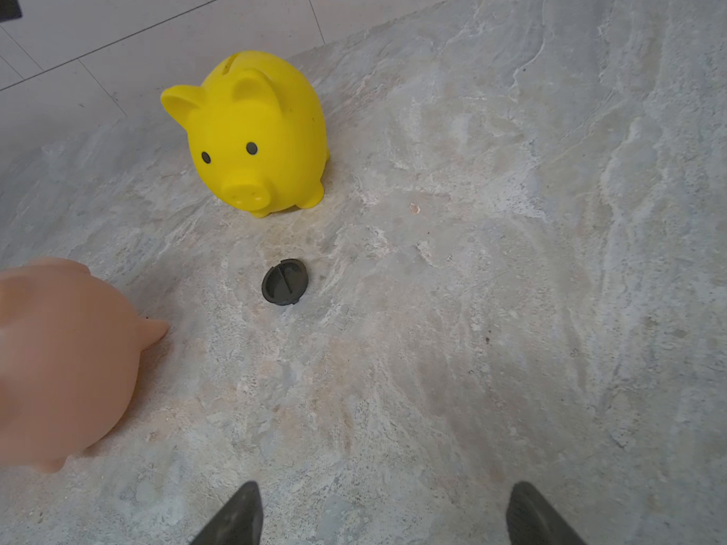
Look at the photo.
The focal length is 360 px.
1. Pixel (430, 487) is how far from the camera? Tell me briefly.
The scene depth at pixel (430, 487) is 17.7 centimeters.
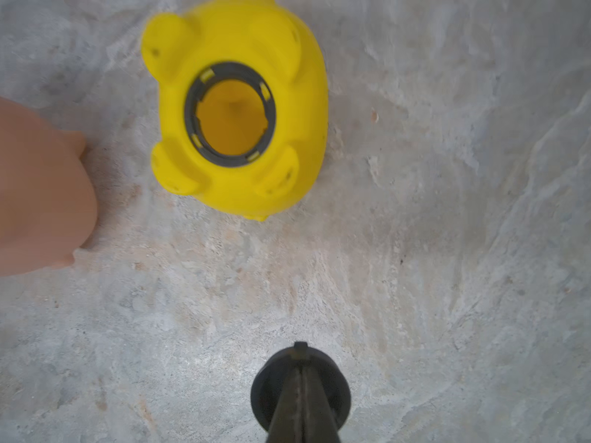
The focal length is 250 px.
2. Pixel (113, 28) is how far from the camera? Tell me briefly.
The scene depth at pixel (113, 28) is 24.8 centimeters.
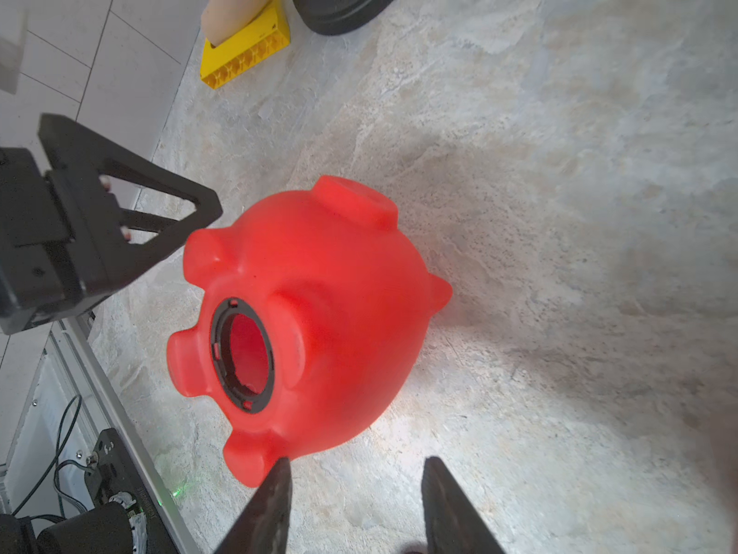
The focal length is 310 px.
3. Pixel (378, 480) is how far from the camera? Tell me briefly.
The scene depth at pixel (378, 480) is 18.9 centimeters.
